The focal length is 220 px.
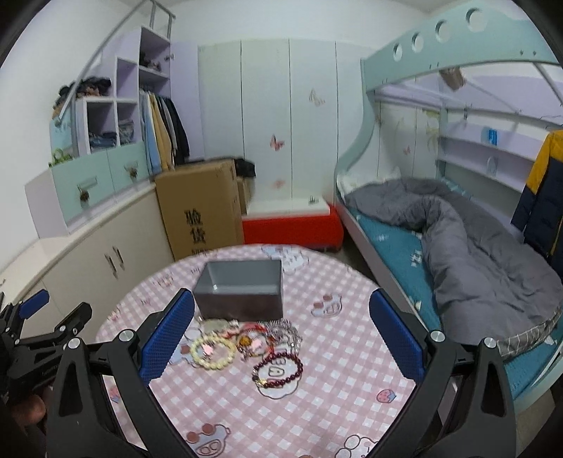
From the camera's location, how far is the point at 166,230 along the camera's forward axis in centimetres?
123.1

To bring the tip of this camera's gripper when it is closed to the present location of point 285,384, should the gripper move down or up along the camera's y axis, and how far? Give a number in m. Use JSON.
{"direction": "down", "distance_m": 0.167}

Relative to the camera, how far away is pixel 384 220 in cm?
124.6

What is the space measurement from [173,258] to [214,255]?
971mm

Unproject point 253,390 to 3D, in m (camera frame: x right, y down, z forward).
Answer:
(-0.035, 0.211, 0.226)

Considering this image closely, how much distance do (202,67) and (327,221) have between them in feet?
5.450

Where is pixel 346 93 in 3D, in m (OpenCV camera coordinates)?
(0.549, -1.138, 1.504)

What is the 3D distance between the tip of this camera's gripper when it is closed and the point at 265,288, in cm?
29.6

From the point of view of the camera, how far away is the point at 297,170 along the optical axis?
1.804m

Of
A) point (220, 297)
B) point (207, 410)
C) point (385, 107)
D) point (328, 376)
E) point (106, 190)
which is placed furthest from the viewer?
point (385, 107)

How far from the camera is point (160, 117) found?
1.147 meters

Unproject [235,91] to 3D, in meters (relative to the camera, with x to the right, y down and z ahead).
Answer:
(-0.366, -1.123, 1.491)

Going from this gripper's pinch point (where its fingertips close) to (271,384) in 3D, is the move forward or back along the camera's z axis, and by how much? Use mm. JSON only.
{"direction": "forward", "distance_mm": 102}

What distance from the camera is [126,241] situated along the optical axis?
85.7 centimetres

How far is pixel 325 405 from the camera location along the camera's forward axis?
0.199 meters

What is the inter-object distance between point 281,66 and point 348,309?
1808mm

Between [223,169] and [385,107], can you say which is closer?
[223,169]

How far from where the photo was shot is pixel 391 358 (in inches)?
9.72

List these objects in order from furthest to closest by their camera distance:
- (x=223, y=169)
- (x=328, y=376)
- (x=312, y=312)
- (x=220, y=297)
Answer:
(x=223, y=169)
(x=312, y=312)
(x=220, y=297)
(x=328, y=376)

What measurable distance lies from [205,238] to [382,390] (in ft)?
4.019

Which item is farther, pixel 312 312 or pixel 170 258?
pixel 170 258

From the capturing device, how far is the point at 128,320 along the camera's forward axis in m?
0.325

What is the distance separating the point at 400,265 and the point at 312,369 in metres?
0.811

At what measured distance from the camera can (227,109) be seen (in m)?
1.555

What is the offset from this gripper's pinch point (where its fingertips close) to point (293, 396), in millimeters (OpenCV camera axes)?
(15, 175, 87)

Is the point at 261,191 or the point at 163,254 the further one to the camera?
the point at 261,191

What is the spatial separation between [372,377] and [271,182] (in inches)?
68.49
